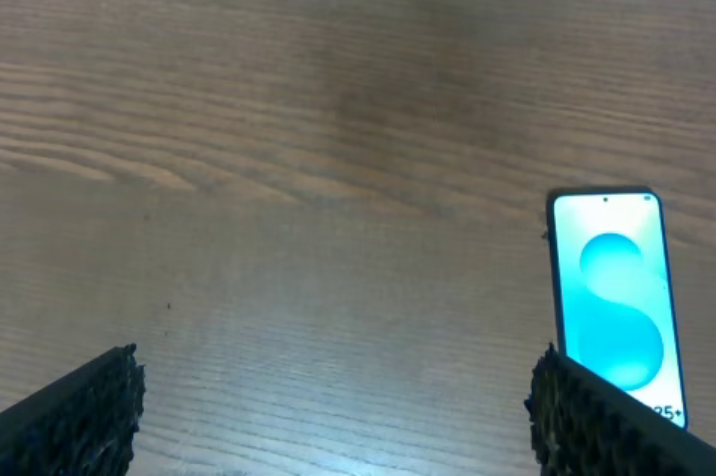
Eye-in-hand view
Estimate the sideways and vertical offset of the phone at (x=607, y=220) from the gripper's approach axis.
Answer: 18.1 centimetres right; 8.0 centimetres down
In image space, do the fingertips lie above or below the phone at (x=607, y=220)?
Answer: below
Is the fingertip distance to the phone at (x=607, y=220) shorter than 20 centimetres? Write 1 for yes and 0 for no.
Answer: 0
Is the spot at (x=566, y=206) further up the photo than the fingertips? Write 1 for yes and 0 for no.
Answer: 1
